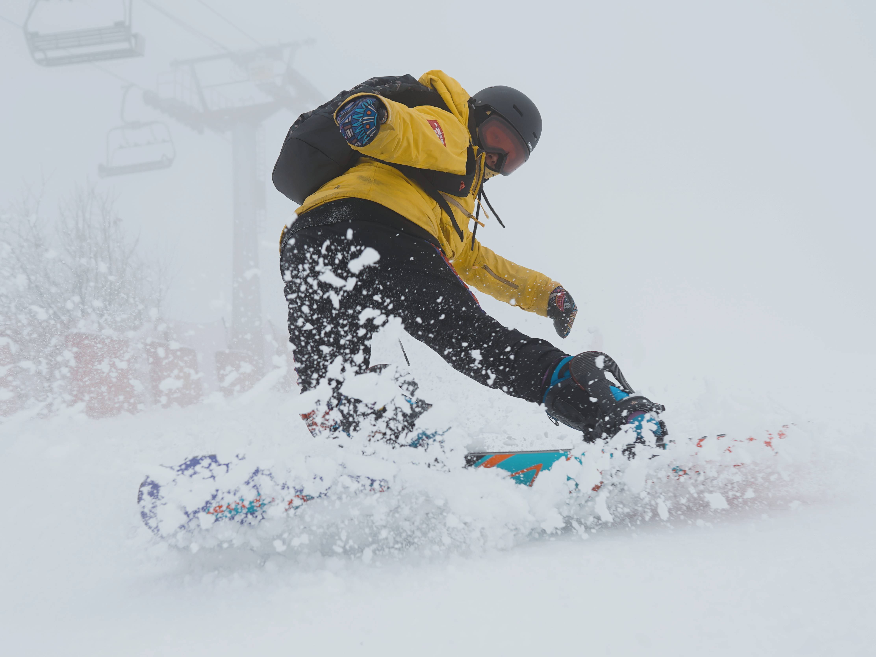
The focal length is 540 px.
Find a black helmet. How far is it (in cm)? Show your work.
Pixel: (511, 115)
Edge pixels: (491, 87), (522, 163)
Size in the image = sqrt((522 - 491)**2 + (163 - 87)**2) = 82 px
Real size ~ 23.6 cm
Distance = focal length * real size / size in the image = 540 * 23.6 / 82 = 155.4 cm
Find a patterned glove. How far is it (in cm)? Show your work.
Pixel: (361, 119)
Edge pixels: (347, 142), (377, 97)
Size in the image = sqrt((377 - 347)**2 + (142 - 97)**2) = 54 px
Real size ~ 11.4 cm
Distance = focal length * real size / size in the image = 540 * 11.4 / 54 = 114.0 cm
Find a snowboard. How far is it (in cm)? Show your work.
Pixel: (273, 497)
Edge pixels: (137, 501), (781, 435)
Size in the image = sqrt((781 - 137)**2 + (501 - 435)**2) = 647 px
Real size ~ 151.4 cm
Distance = focal length * real size / size in the image = 540 * 151.4 / 647 = 126.4 cm
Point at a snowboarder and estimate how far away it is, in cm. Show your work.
Pixel: (428, 254)
Edge pixels: (331, 104), (586, 438)
Size in the image = sqrt((586 - 331)**2 + (438 - 104)**2) = 420 px
Real size ~ 104.6 cm
Distance = focal length * real size / size in the image = 540 * 104.6 / 420 = 134.5 cm
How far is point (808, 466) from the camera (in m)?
1.352
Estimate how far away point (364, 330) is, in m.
1.419
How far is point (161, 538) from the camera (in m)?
1.223
